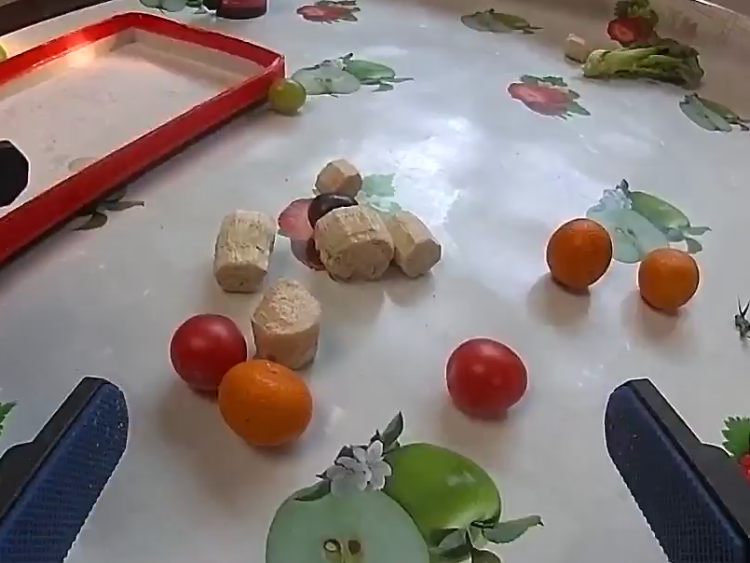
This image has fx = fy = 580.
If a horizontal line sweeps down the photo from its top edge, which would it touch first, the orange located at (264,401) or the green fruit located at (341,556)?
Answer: the orange
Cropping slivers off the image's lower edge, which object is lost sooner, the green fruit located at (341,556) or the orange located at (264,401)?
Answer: the green fruit
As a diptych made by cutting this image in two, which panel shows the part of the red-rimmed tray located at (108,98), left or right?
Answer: left
